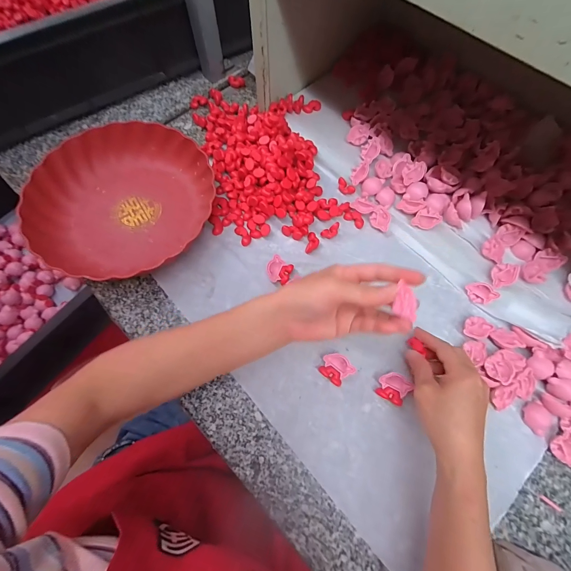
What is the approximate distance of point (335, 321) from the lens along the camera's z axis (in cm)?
28.1

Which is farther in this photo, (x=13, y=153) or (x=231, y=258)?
(x=13, y=153)

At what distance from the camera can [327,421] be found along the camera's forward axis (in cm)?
33.4

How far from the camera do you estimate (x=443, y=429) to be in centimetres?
26.0

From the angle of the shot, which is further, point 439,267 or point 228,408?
point 439,267

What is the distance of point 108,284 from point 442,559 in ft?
1.497

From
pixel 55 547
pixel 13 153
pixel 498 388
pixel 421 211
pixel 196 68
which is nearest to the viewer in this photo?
pixel 55 547

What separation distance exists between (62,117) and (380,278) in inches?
22.61

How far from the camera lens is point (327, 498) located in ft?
1.009

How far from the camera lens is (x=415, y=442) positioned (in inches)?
12.93

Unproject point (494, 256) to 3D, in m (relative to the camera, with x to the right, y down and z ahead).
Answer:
(0.278, -0.039, 0.382)

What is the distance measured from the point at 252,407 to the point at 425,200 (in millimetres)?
359

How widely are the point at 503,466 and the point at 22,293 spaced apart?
0.856 meters

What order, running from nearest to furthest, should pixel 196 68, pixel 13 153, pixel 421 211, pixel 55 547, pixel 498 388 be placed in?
pixel 55 547, pixel 498 388, pixel 421 211, pixel 13 153, pixel 196 68

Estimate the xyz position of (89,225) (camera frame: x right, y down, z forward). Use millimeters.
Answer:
(-282, -87, 414)

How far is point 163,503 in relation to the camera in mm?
362

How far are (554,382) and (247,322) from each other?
36.8cm

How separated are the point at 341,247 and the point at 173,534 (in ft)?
1.210

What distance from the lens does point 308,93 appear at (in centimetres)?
49.8

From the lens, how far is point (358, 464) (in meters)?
0.319

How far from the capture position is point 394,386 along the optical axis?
1.099ft

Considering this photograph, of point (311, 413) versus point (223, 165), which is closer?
point (311, 413)

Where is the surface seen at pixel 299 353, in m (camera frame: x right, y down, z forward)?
(0.017, 0.085, 0.358)
